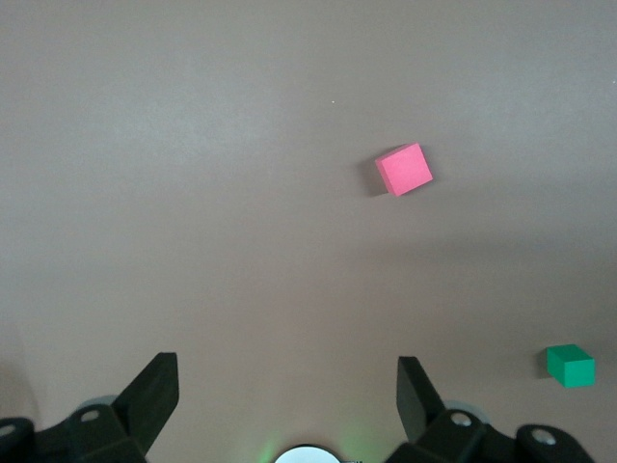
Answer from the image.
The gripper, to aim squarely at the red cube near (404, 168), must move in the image up.
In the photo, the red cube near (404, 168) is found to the right of the gripper.
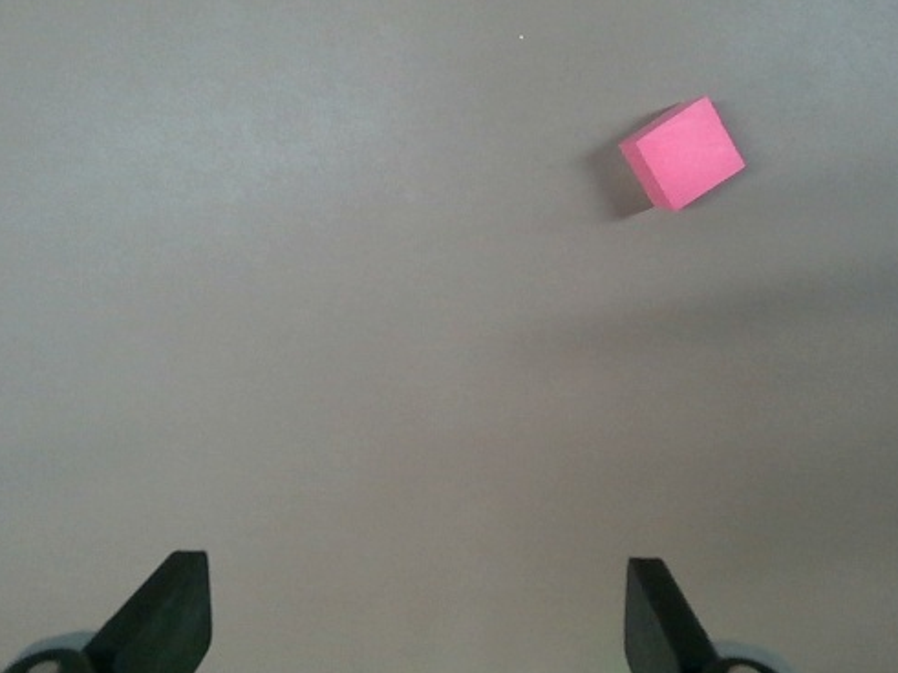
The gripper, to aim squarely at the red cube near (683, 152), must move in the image up.
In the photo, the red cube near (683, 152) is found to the right of the gripper.
